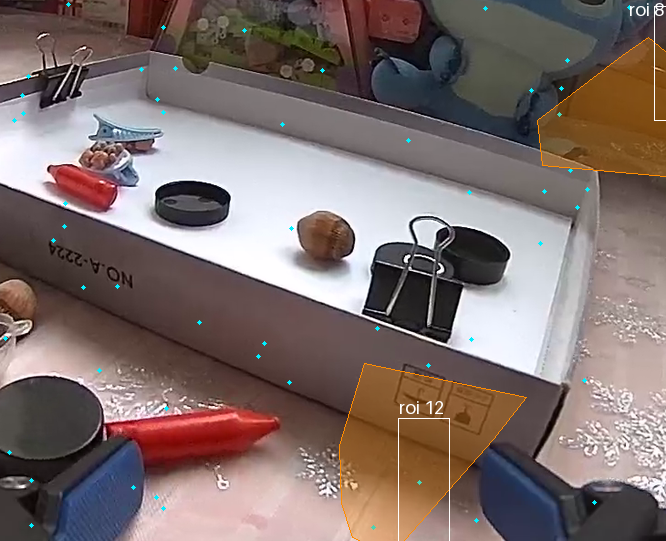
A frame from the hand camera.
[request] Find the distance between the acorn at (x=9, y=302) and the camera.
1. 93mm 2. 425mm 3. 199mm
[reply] 3
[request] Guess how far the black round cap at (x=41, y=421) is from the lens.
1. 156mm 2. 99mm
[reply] 1
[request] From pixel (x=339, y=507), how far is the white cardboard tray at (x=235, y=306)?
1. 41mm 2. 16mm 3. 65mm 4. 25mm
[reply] 3
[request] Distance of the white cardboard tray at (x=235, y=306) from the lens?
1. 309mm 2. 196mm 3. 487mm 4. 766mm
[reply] 2
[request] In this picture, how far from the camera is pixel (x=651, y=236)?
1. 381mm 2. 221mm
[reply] 1
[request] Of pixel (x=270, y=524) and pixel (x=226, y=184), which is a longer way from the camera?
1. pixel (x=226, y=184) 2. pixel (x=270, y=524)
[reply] 1
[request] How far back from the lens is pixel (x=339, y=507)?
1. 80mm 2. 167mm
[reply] 2
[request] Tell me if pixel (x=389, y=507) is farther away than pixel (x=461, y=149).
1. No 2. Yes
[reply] 1
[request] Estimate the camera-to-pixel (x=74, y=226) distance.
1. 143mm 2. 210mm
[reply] 2
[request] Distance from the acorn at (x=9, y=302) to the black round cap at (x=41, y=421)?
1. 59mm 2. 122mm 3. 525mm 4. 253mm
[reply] 1
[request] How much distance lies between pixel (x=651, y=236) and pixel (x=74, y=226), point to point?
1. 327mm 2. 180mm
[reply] 1
